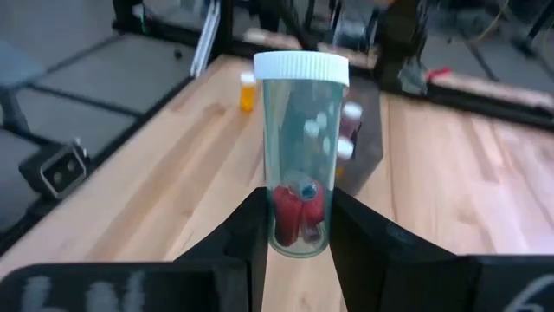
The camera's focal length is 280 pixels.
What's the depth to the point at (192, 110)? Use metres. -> 0.468m
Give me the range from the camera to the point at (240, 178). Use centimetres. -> 37.0cm
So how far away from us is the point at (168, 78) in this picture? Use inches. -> 85.4in
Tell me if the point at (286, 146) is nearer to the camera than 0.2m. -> yes
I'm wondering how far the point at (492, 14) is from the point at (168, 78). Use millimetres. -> 4380mm
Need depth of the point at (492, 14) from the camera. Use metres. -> 3.837m
